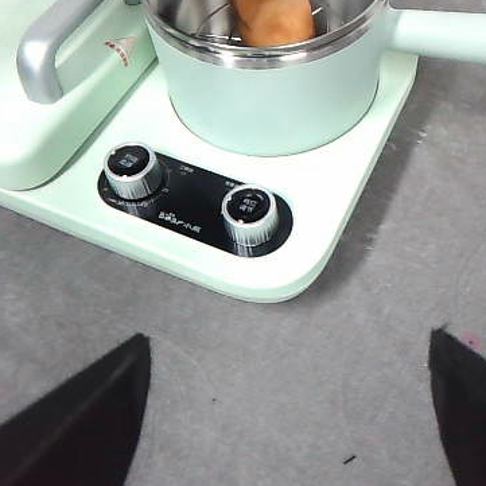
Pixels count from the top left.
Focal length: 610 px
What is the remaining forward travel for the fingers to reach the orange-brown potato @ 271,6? 0.293 meters
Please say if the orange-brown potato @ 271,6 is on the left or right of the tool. left
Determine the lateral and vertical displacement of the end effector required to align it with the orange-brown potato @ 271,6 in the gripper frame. left 0.011 meters, up 0.052 meters
